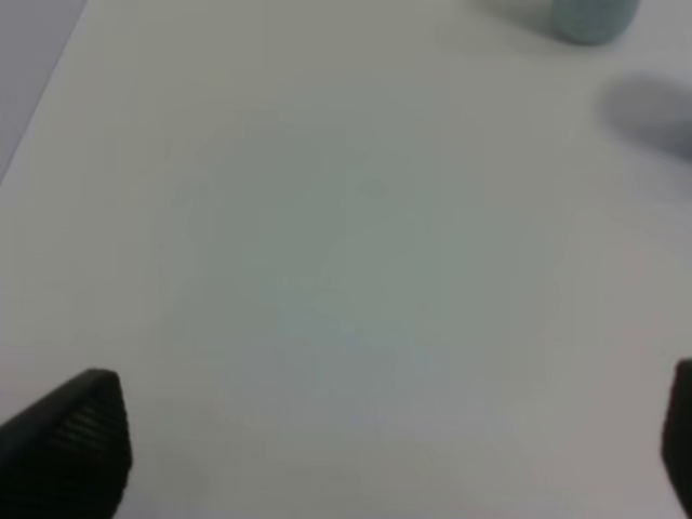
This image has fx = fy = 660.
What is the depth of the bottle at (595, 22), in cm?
47.1
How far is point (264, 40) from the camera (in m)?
0.55
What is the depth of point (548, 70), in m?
0.50
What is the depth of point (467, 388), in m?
0.34
